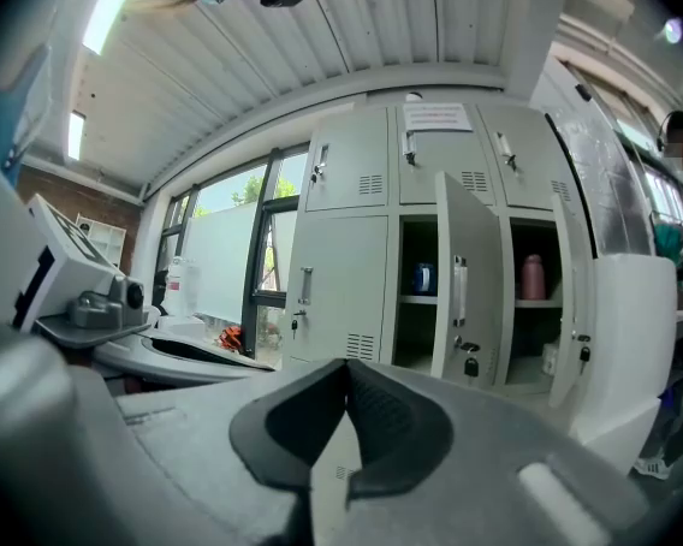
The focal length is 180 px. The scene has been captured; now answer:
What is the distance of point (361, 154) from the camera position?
524 millimetres

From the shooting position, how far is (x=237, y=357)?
0.116 meters

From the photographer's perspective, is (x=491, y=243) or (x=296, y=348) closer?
(x=491, y=243)

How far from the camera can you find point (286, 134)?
1.512 m

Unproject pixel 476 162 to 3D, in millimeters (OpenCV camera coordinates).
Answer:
(387, -314, 395)

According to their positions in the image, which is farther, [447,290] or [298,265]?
[298,265]

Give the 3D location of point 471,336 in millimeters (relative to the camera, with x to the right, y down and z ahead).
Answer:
(223, 110, 263)

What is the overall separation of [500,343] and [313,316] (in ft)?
1.605

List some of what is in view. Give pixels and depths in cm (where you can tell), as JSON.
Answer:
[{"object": "pink bottle", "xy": [533, 278]}, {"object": "blue mug", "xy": [426, 278], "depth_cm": 45.7}]

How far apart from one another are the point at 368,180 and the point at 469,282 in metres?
0.400

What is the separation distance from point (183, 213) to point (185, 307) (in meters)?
2.387

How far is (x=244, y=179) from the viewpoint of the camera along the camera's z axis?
199.4cm

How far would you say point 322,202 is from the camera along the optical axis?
1.796 feet

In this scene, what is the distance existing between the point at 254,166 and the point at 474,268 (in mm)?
2471

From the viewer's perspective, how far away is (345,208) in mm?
517

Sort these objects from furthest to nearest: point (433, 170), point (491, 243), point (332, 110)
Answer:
point (332, 110), point (433, 170), point (491, 243)

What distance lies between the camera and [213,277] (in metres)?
1.926

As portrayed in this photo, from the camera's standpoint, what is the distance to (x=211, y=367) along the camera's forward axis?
0.281 feet
